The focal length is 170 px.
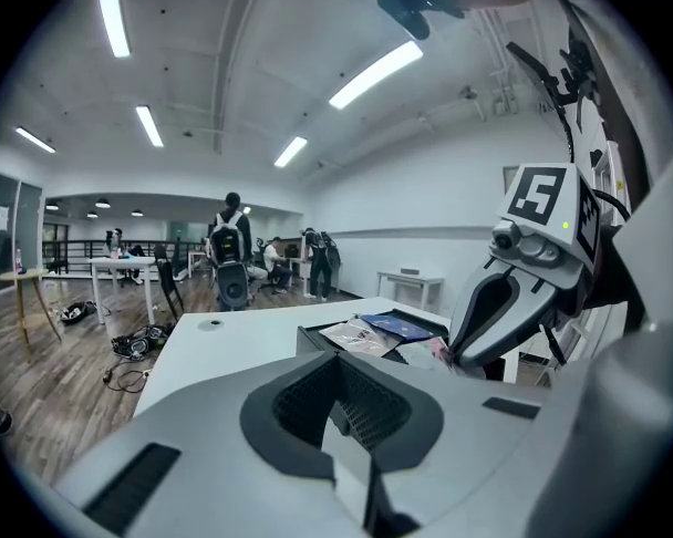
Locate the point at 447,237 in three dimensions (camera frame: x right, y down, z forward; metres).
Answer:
(1.544, -0.439, 2.059)

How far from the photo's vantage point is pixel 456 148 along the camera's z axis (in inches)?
69.40

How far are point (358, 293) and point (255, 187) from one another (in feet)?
12.025

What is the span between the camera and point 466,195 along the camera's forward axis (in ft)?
5.832

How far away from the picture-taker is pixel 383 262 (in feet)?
9.650

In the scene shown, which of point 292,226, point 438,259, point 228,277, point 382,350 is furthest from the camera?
point 292,226

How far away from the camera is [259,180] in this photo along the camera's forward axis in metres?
3.811

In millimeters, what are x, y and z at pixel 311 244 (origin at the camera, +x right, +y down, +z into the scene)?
(-470, -473, 3112)

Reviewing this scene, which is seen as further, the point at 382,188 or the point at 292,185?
the point at 292,185

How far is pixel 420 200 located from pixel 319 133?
2285 millimetres

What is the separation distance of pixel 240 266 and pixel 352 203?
2714 millimetres

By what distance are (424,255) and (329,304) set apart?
7.249 feet

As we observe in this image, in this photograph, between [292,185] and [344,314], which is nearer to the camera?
[344,314]

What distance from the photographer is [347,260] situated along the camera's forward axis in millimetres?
3695

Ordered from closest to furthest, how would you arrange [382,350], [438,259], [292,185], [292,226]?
1. [382,350]
2. [438,259]
3. [292,185]
4. [292,226]

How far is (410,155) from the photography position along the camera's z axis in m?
2.335

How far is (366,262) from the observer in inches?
127.62

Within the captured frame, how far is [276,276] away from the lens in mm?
3547

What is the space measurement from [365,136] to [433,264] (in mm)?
2591

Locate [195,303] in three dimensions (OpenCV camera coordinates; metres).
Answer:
(-2.225, 0.551, 2.142)

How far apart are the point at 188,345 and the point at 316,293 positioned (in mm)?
3087

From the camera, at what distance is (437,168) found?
2.030 meters

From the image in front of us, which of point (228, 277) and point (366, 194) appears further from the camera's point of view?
point (366, 194)
